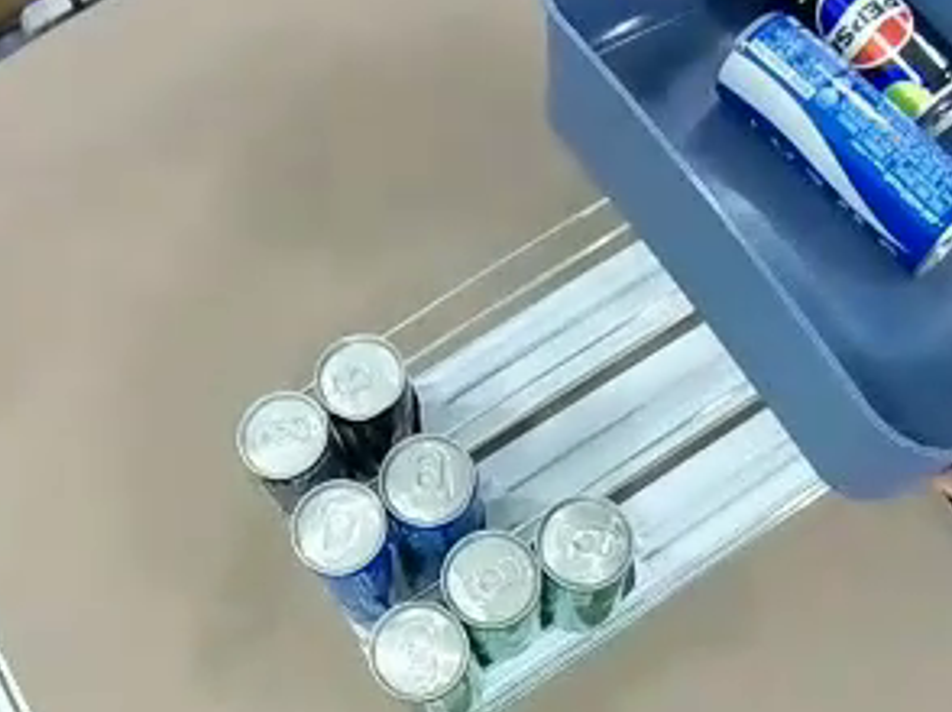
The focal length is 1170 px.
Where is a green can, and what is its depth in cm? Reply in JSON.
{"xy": [584, 538], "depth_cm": 60.6}
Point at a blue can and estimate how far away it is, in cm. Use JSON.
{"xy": [837, 127], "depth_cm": 48.4}
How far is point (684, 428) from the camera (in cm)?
76.4
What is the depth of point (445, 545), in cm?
64.4
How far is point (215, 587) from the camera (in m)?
0.749
